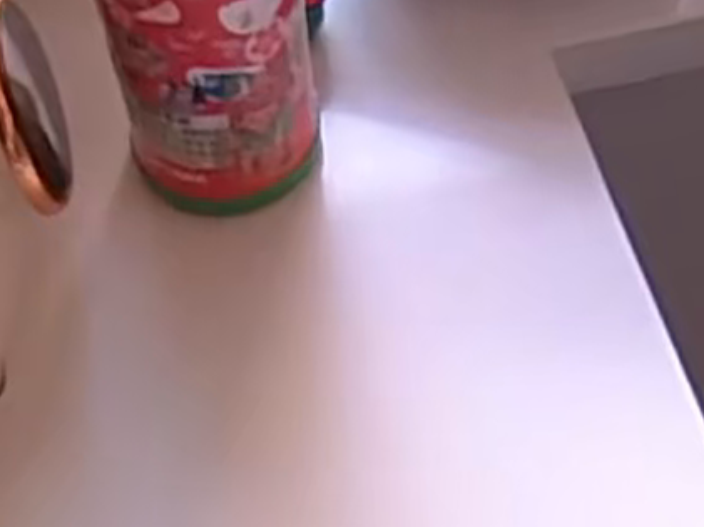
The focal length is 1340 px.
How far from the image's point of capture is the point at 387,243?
24.40 inches

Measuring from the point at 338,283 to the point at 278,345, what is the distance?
4.7 cm

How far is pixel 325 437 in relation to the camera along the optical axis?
0.676m

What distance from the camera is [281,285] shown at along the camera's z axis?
0.638 metres

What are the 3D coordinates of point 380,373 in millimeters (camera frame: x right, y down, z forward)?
(13, 53, 657)

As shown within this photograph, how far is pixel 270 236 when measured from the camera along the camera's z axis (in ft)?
2.044

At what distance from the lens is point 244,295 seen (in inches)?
25.25

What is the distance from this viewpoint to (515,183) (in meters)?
0.599

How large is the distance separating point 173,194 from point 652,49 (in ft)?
0.810

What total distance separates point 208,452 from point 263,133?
0.206m

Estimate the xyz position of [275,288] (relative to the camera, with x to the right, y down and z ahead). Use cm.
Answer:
(-3.7, 1.2, 64.0)

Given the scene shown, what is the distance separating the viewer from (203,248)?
0.630 meters

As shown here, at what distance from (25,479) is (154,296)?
0.123 meters

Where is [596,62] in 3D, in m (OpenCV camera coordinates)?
(0.118, -0.097, 0.649)

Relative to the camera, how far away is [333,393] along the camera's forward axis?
26.18 inches

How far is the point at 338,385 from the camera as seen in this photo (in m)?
0.663

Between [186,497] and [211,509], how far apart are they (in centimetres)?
1.4
